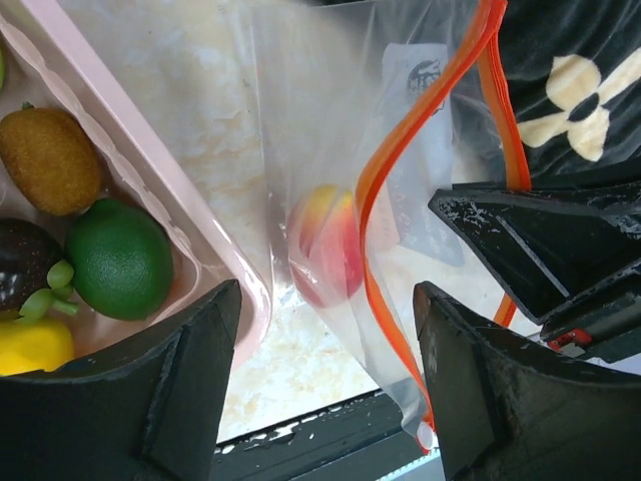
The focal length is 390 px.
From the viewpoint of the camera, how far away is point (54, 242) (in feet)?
0.82

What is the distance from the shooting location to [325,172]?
0.40 m

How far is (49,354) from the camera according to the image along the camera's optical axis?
24.7 cm

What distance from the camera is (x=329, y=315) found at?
16.15 inches

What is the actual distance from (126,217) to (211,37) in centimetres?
17.1

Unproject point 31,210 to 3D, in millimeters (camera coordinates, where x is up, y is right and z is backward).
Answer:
(21, -206, -271)

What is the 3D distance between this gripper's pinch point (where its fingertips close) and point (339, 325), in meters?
0.28

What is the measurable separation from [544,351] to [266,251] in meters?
0.31

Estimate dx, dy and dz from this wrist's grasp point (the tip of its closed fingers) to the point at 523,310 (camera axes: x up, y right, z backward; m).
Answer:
(-0.014, 0.095, -0.039)

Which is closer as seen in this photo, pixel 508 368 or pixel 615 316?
pixel 508 368

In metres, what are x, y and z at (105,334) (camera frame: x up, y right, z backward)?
(-0.073, -0.174, -0.307)

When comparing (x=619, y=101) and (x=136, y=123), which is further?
(x=619, y=101)

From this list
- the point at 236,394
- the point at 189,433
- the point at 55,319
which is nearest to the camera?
the point at 189,433

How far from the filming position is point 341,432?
1.480 ft

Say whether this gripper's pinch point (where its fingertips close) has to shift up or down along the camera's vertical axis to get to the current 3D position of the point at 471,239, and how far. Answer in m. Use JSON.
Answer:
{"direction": "up", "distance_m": 0.020}

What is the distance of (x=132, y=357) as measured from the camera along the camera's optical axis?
0.08 m

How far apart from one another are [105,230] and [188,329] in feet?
0.65

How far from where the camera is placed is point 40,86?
273mm

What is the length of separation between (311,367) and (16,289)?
0.920ft

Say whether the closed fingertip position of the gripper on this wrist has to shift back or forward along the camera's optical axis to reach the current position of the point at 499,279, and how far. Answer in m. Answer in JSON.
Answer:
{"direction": "forward", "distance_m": 0.046}

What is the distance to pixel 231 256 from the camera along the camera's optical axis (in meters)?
0.21

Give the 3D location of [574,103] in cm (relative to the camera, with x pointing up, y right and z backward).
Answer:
(13.0, 23.6, -36.7)

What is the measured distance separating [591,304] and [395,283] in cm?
30.4

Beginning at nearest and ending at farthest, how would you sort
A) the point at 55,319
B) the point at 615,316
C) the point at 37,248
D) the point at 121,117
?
1. the point at 615,316
2. the point at 121,117
3. the point at 37,248
4. the point at 55,319

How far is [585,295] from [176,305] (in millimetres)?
264

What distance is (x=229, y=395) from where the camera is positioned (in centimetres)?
37.9

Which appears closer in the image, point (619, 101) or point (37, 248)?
point (37, 248)
